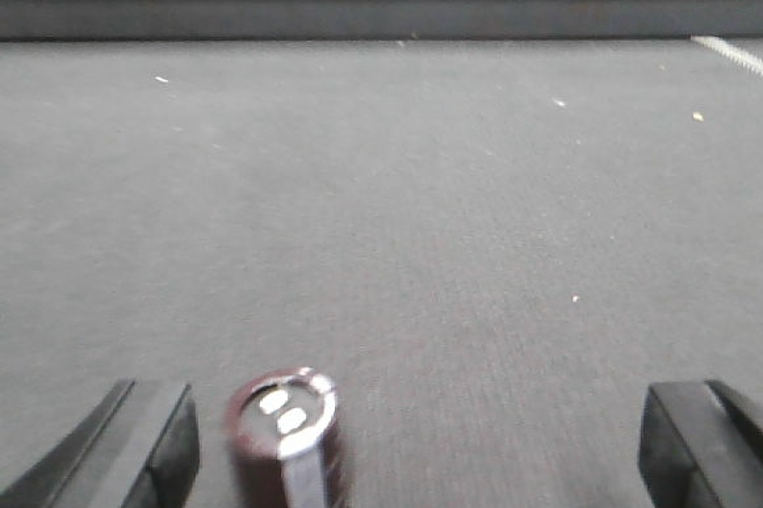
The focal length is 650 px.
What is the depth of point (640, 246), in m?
0.310
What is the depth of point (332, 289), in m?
0.269
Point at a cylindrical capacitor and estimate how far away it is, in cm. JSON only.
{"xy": [286, 453], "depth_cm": 14.7}
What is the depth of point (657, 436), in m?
0.104
